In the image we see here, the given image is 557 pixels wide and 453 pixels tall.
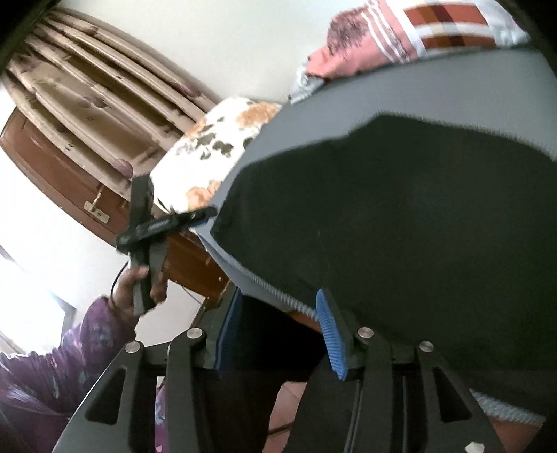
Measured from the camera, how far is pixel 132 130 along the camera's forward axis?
0.837 metres

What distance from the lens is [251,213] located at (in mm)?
313

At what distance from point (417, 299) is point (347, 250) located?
7.3 cm

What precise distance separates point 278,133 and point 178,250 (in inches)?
35.98

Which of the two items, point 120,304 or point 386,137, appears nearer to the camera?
point 386,137

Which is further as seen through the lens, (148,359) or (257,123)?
(257,123)

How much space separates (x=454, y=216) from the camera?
0.363ft

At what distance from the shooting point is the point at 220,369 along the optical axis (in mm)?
67

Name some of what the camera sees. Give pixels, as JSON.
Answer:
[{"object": "wooden door", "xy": [63, 167]}]

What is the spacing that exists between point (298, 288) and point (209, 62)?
1.087 meters

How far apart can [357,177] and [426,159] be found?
2.90 inches

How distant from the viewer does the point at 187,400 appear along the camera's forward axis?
46 mm

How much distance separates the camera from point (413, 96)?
0.216 meters

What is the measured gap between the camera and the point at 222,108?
810 mm

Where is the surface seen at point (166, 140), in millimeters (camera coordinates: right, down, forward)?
(-553, -478, 891)

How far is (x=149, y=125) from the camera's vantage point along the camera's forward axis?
82.3 cm

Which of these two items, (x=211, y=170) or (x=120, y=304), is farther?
(x=211, y=170)

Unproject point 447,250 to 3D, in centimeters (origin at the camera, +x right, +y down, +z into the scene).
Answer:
(11.0, 0.9, 10.7)
